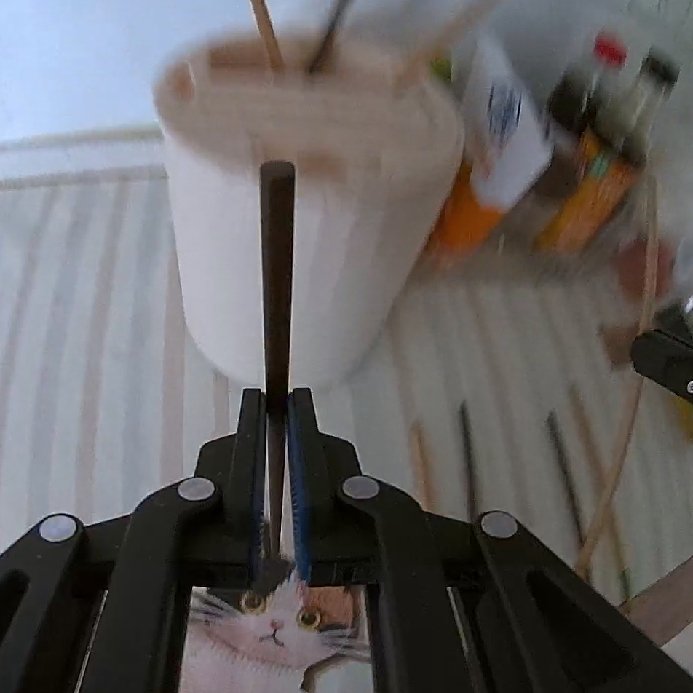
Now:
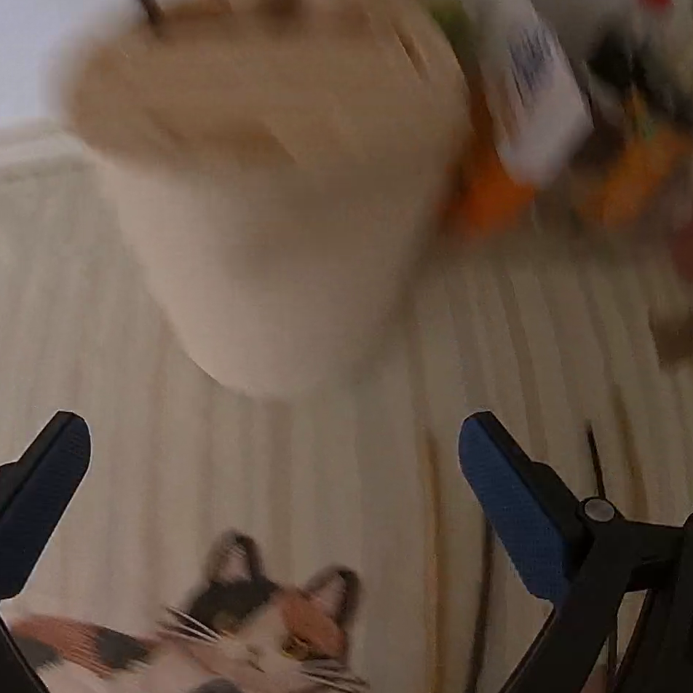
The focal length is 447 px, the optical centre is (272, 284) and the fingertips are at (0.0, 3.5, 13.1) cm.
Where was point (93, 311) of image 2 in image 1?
[104, 315]
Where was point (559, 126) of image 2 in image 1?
[524, 164]
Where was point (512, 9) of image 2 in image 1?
[492, 66]
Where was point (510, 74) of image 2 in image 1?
[487, 119]
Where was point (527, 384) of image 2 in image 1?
[496, 381]
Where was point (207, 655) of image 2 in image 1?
[228, 633]
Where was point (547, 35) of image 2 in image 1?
[521, 88]
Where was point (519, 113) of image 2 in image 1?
[491, 152]
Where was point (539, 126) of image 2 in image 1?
[507, 163]
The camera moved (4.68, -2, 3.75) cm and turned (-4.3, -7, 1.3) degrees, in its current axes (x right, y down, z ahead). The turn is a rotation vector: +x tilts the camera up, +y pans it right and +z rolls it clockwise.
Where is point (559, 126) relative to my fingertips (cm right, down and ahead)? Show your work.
Match in image 1: (524, 164)
Lens distortion: too large to triangulate
Depth by eye ≈ 17.9 cm
Right of the camera ≈ 14.3 cm
Down from the camera ≈ -7.9 cm
Offset = (right, down, depth) - fingertips = (14.3, -7.9, 17.9) - (0.0, 3.5, 13.1) = (14.3, -11.4, 4.8) cm
Between the fingers? no
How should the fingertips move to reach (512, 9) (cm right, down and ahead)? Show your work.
Match in image 1: (492, 66)
Lens distortion: too large to triangulate
Depth by eye ≈ 19.4 cm
Right of the camera ≈ 13.9 cm
Down from the camera ≈ -15.9 cm
Offset = (right, down, depth) - fingertips = (13.9, -15.9, 19.4) - (0.0, 3.5, 13.1) = (13.9, -19.4, 6.3) cm
Between the fingers? no
